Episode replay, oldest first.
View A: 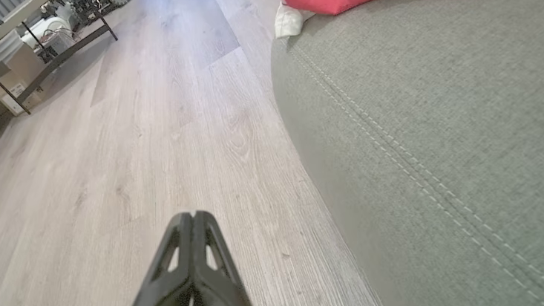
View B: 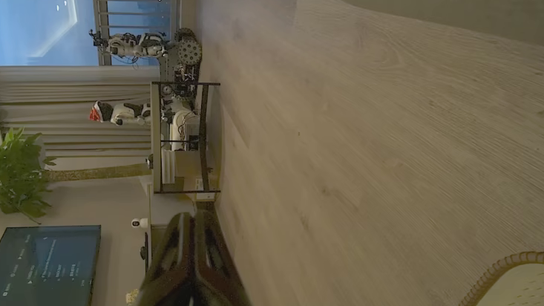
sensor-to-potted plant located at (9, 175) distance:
305.4 centimetres
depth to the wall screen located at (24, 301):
208.5 centimetres
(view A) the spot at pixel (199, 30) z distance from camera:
163.7 centimetres
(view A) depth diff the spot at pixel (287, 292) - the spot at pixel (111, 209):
-35.8 centimetres
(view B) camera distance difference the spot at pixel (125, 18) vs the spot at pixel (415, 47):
289.5 centimetres
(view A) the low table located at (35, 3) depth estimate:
184.9 centimetres
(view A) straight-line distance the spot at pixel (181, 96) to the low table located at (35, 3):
130.6 centimetres
